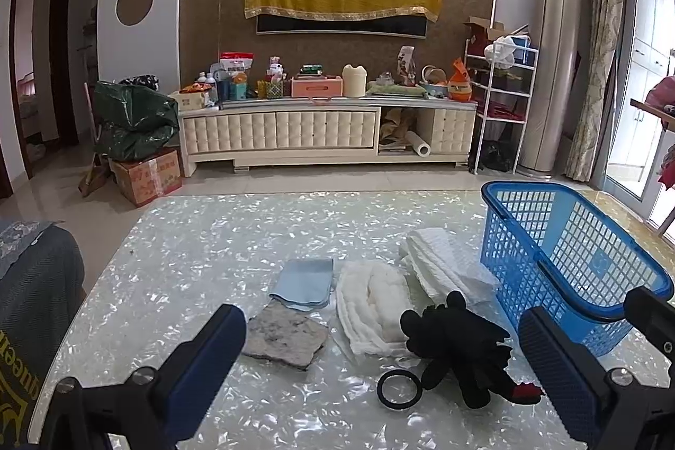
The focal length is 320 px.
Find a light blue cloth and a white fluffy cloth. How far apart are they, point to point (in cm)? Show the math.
Light blue cloth: pixel (303, 287), depth ≈ 41.1 cm
White fluffy cloth: pixel (374, 296), depth ≈ 38.2 cm
Gap across the image ≈ 9.4 cm
Depth gap = 41.1 - 38.2 = 2.9 cm
Total distance = sqrt(gap across the image^2 + depth gap^2) = sqrt(9.4^2 + 2.9^2) = 9.8 cm
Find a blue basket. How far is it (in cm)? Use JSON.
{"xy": [591, 270], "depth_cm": 38.4}
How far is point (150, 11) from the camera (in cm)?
135.9
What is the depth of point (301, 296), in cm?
39.7
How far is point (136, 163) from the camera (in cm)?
125.7
